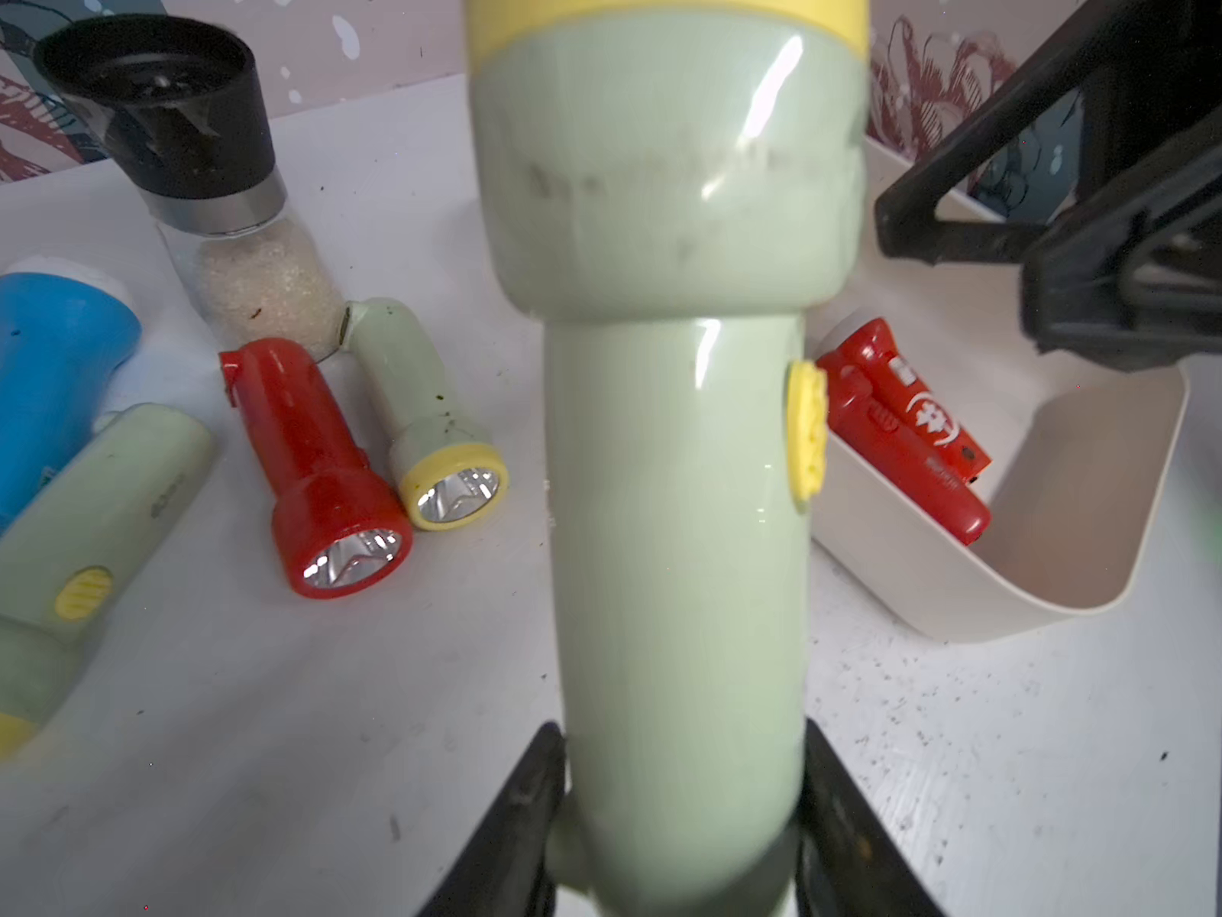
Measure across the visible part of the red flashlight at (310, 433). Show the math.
True size ~ 12.2 cm
Edge pixels: (280, 339), (360, 589)
Size in pixels = sqrt((360 - 280)**2 + (589 - 339)**2) = 262 px
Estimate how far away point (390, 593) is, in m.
0.226
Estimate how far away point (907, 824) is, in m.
0.219
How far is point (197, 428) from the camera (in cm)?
22.2
